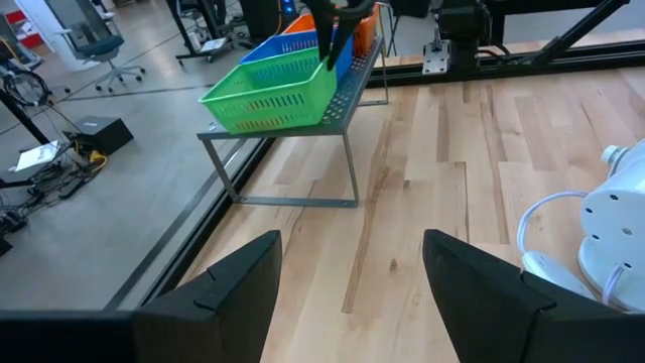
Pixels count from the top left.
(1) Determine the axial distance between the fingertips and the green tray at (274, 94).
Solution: Approximately 11.4 inches.
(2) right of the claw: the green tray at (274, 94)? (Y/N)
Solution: N.
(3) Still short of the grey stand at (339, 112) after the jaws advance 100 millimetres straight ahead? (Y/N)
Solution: Y.
